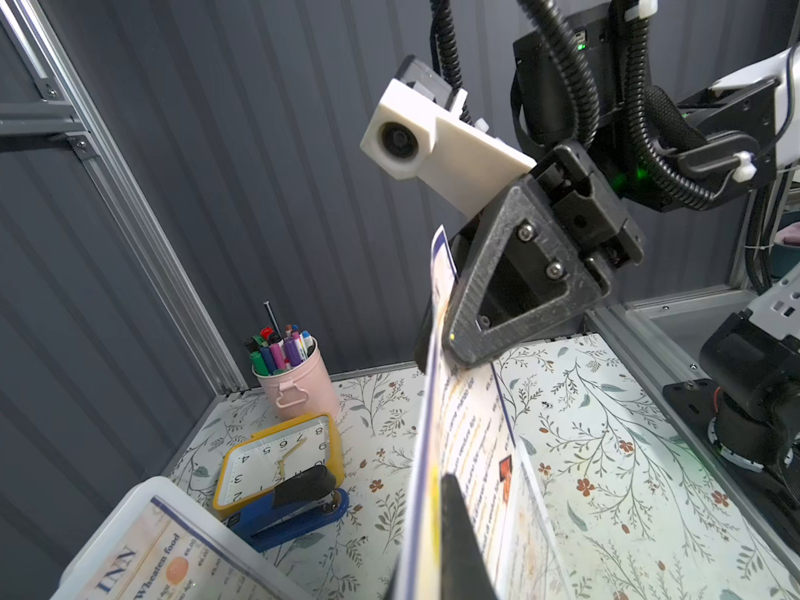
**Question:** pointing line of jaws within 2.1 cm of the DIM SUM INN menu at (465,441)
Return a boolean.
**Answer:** true

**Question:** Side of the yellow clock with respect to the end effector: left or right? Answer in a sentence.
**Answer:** For the yellow clock, it's left.

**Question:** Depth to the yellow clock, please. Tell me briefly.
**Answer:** 46 cm from the camera.

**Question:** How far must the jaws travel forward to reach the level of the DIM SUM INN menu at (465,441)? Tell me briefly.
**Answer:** 2 cm ahead.

